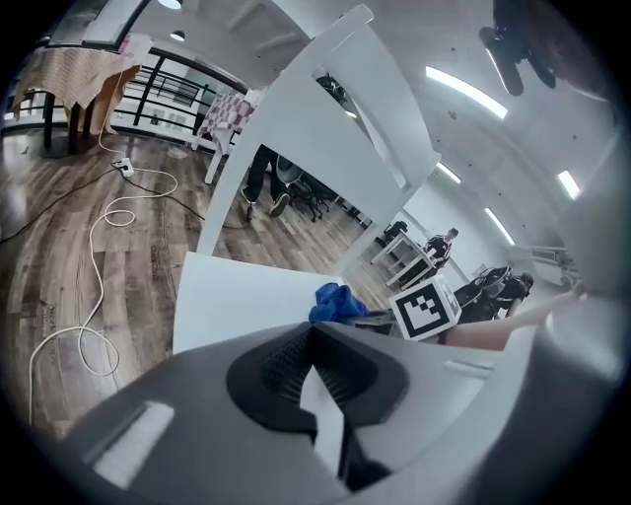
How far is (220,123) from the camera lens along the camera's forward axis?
751mm

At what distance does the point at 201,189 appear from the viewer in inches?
38.87

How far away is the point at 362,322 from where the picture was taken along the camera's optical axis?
208 millimetres

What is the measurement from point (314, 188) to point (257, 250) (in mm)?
1407

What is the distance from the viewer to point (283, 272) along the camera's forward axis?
0.310 m

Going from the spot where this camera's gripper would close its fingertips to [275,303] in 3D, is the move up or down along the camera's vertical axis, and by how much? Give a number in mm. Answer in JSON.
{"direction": "down", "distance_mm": 41}

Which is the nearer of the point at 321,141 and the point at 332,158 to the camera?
the point at 321,141

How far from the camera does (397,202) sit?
0.320 m

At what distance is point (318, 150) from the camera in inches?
7.01

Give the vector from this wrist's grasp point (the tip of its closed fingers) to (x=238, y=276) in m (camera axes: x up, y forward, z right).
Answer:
(0.006, 0.122, -0.130)

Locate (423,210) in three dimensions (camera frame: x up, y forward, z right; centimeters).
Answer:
(127.0, 416.9, 372.9)

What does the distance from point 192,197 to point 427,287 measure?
129.3cm

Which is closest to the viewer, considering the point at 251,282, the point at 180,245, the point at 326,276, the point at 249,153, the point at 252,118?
the point at 252,118

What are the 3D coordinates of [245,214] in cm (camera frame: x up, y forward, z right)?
(28.5, 116.1, -54.2)

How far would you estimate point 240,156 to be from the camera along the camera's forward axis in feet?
0.479

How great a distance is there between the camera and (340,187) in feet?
0.767

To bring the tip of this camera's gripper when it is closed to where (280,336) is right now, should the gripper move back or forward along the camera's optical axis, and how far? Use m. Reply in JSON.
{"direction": "back", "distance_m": 0.029}

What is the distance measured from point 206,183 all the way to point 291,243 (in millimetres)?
932

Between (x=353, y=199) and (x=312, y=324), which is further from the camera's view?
(x=353, y=199)

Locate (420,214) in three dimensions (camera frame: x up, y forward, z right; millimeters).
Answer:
(1145, 4245, 3652)

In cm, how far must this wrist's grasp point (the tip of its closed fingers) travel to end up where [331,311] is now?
15.1

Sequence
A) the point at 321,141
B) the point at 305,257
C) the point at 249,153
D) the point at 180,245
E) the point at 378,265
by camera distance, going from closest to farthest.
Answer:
the point at 249,153, the point at 321,141, the point at 180,245, the point at 305,257, the point at 378,265

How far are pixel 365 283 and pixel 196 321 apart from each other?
177.2 cm

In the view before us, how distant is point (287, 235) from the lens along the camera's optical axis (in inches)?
53.22

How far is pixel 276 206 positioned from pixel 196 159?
1.131 meters

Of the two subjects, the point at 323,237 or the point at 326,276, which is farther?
the point at 323,237

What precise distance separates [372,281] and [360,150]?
1952mm
